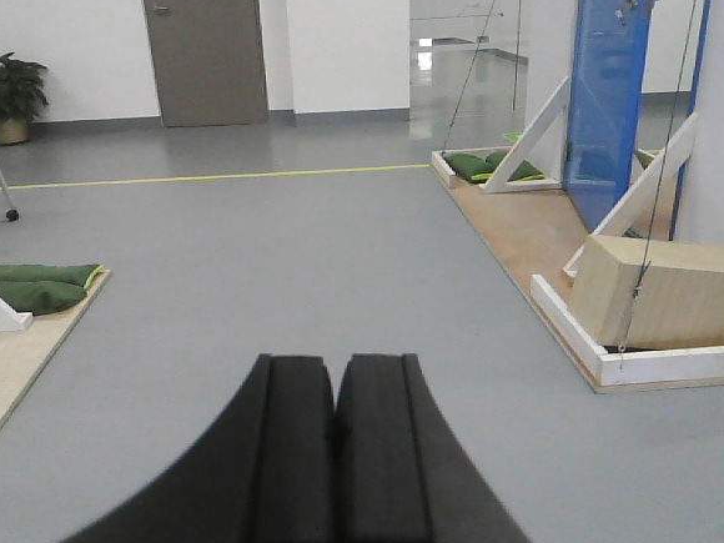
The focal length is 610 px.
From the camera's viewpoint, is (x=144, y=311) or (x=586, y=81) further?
(x=586, y=81)

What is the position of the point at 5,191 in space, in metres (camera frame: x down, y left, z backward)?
(-0.391, 1.743, -2.977)

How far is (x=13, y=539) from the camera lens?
1.24 metres

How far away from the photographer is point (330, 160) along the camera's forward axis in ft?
12.93

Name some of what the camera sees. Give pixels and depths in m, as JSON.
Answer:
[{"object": "blue door", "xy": [609, 85], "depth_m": 2.258}]

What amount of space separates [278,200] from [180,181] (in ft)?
2.55

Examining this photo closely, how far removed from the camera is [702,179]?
199.6 centimetres

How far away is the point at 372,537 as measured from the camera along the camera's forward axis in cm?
8.2

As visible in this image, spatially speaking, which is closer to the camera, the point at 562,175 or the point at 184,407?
the point at 184,407

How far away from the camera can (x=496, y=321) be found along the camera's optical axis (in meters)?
1.98

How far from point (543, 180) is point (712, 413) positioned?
183.9 centimetres

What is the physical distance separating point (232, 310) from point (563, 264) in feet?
3.98

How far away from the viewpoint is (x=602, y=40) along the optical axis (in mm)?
2374

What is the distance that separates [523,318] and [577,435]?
21.94 inches

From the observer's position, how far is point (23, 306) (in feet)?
6.73

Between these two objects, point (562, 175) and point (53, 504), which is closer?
point (53, 504)

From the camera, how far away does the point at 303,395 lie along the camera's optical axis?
0.11 metres

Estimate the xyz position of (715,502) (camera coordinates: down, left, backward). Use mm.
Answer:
(456, -700, -1286)
